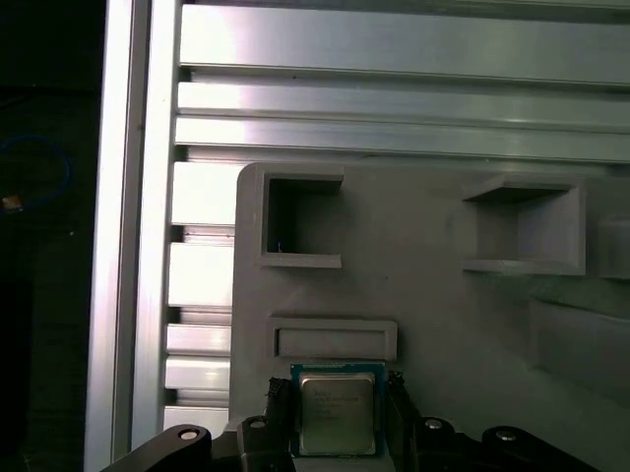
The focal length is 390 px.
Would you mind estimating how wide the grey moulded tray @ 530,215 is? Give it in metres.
0.046

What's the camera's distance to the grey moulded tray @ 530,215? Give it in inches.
6.9

